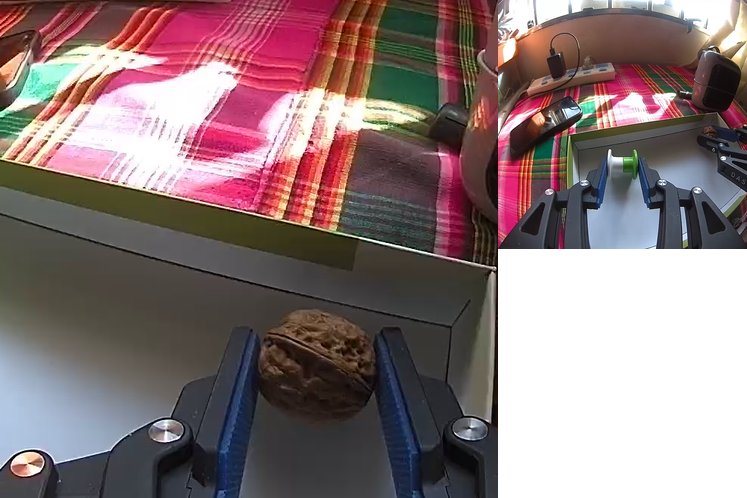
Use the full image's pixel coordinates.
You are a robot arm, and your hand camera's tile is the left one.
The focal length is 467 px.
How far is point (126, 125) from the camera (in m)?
0.197
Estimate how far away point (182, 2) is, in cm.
28.0
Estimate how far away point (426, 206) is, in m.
0.176
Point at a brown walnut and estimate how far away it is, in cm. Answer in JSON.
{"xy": [316, 366], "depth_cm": 10.2}
